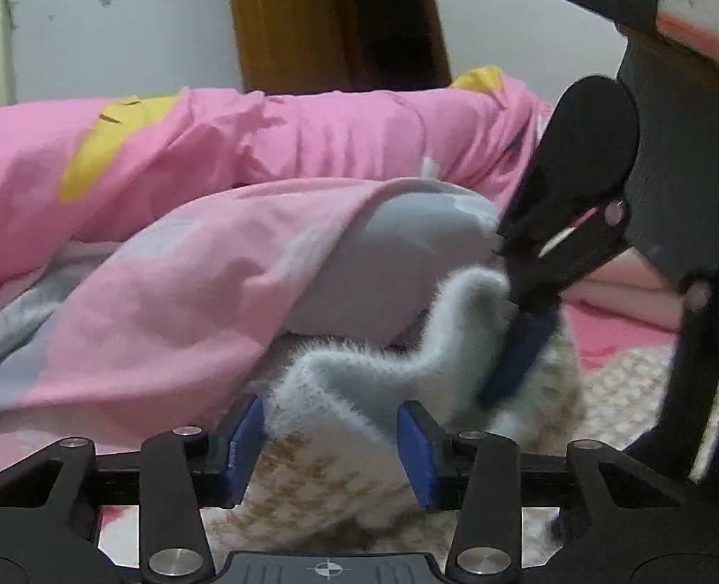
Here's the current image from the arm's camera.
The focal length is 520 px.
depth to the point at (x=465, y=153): 22.4 inches.
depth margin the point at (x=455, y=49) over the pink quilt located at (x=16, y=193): 63.1 inches.
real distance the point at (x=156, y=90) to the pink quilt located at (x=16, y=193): 86.5 inches.
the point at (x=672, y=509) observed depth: 2.6 inches.
